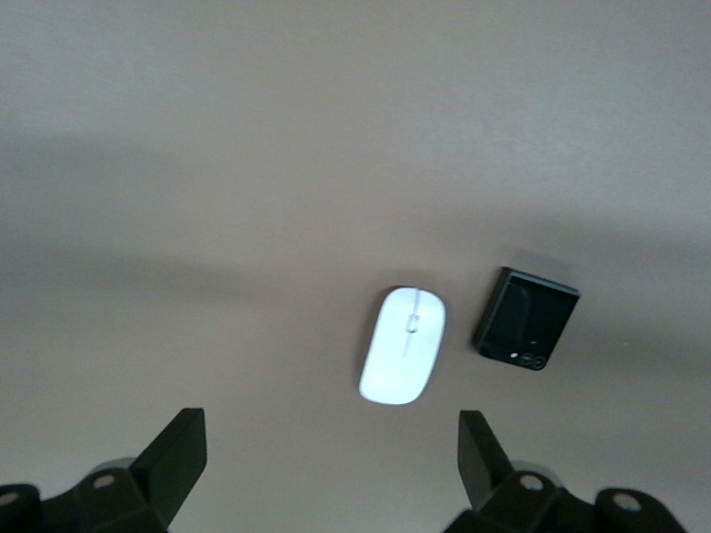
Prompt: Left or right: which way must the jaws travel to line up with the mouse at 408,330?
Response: right

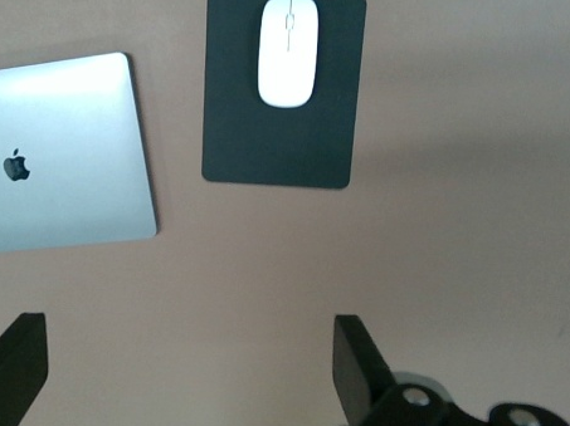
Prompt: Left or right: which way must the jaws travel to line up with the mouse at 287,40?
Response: right

